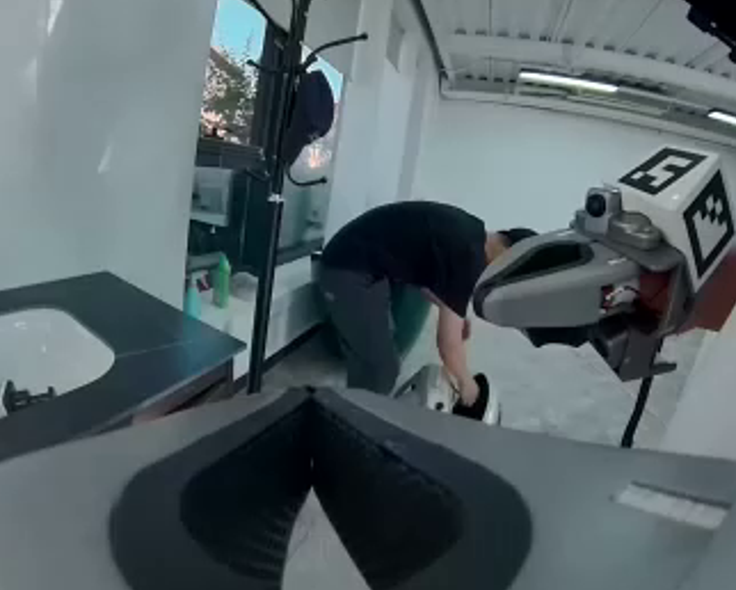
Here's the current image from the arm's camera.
Depth order question: does point (99, 364) come after point (410, 21) going away from the camera?
No.
How much further from the camera does point (474, 163) appear to be than point (8, 293) (meters)?
3.779m.
Which one is more in the foreground, point (140, 319) or point (170, 408)?
Point (170, 408).
How far back from the lens is point (600, 67) (meters)?
3.055m.
How far are point (140, 319) and point (600, 67) from each other (meters)?
4.695m.
